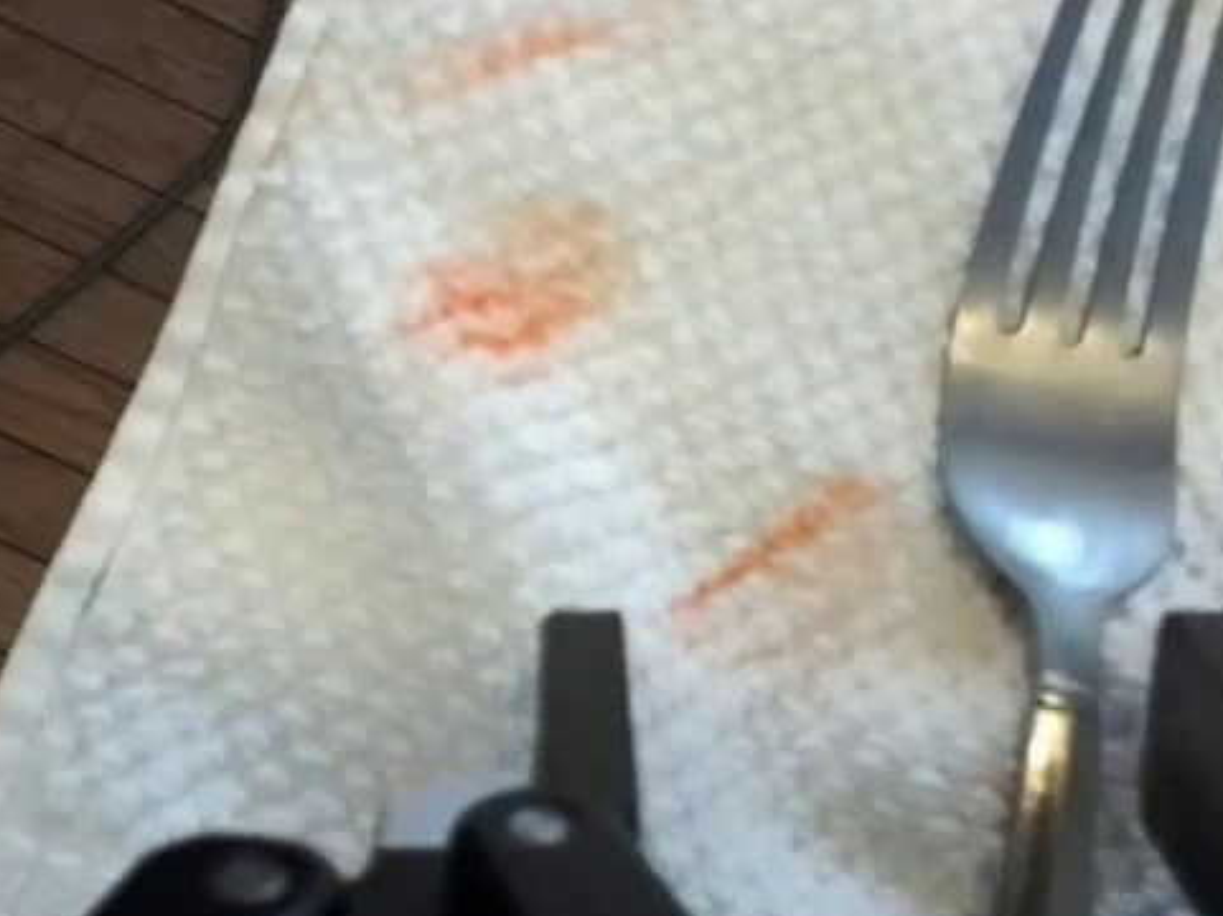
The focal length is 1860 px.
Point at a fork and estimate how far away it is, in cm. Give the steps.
Pixel: (1064, 354)
Edges: (940, 468), (1174, 505)
Apparent size = √((1174 - 940)² + (505 - 468)²) = 237 px
Actual size ≈ 2.5 cm
Depth = focal length × actual size / apparent size = 1860 × 2.5 / 237 = 19.6 cm
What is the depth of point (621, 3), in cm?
20.4
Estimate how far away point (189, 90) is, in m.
1.185
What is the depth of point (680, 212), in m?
0.201
